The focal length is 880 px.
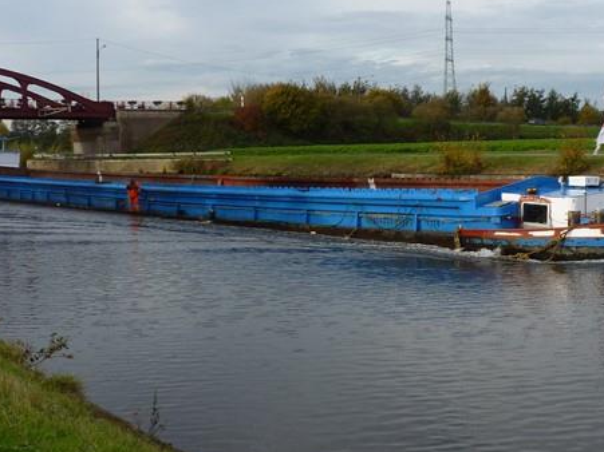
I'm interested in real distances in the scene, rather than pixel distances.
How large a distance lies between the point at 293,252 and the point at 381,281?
22.2 feet

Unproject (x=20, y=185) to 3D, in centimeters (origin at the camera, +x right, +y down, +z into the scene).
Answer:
(-1773, -263, 5760)

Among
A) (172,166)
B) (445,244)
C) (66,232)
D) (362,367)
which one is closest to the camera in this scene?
(362,367)

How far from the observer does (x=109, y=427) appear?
991 centimetres

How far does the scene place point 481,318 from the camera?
18.8 m

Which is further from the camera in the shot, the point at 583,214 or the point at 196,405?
the point at 583,214

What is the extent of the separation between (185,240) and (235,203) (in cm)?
662

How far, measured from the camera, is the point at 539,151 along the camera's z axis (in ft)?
212

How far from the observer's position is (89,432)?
886 cm

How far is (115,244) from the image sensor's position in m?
33.5

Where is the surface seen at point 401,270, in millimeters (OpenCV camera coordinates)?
(2895, 1307, 25725)

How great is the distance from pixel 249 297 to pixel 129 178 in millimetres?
36582

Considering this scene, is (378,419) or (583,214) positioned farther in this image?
(583,214)

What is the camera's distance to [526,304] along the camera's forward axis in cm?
2030

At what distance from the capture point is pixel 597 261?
26.1m

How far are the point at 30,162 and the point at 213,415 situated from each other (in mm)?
71892

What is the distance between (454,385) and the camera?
13.7 metres

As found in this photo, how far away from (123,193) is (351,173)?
2100cm

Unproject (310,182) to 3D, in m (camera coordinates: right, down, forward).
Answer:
(0.45, -2.36, 47.97)

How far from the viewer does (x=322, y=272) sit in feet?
83.9

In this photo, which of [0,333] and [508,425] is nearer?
[508,425]

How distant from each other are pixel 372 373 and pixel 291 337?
120 inches

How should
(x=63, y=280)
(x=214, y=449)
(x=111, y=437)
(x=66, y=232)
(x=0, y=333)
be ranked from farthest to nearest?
(x=66, y=232) → (x=63, y=280) → (x=0, y=333) → (x=214, y=449) → (x=111, y=437)
